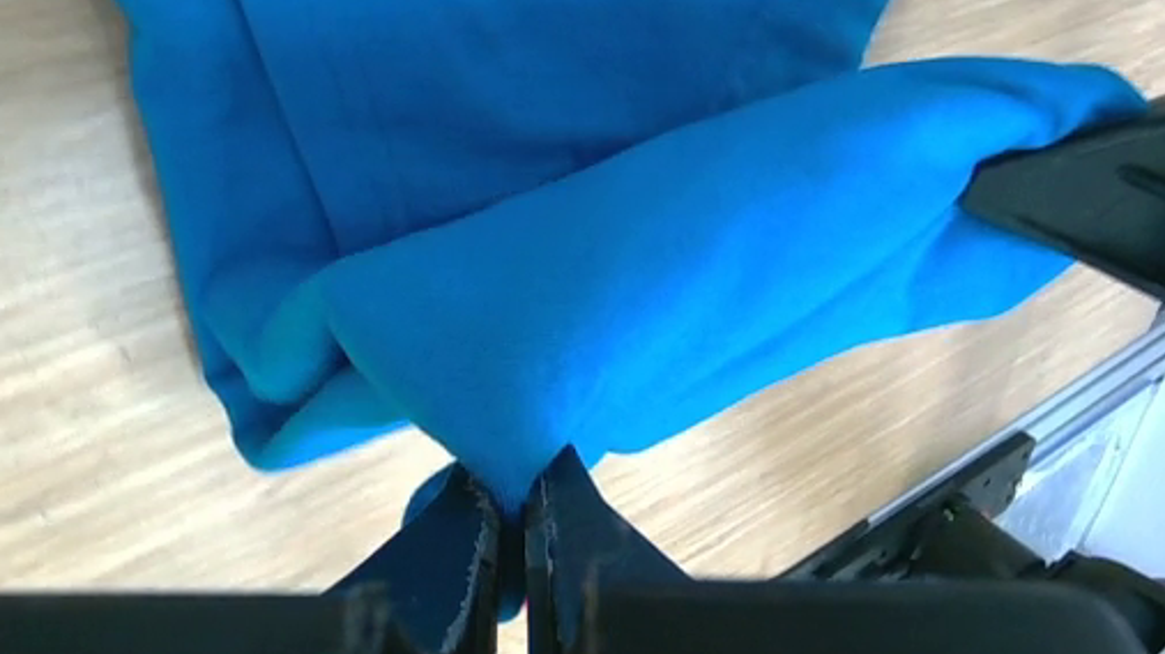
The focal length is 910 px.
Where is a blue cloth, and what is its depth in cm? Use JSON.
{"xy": [597, 107], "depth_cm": 24.7}
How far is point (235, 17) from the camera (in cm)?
18.5
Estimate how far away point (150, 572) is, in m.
0.250
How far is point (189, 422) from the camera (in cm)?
23.3
